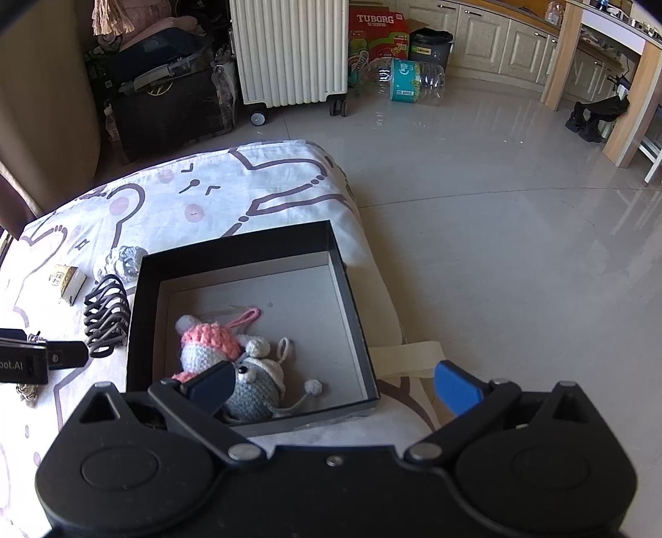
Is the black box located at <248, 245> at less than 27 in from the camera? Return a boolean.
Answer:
true
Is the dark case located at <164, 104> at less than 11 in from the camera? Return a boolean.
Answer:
false
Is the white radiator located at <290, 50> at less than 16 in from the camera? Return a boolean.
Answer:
false
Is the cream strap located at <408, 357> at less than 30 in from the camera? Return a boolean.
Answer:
true
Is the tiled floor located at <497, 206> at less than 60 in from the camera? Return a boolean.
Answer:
true
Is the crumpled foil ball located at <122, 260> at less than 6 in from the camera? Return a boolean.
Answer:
false
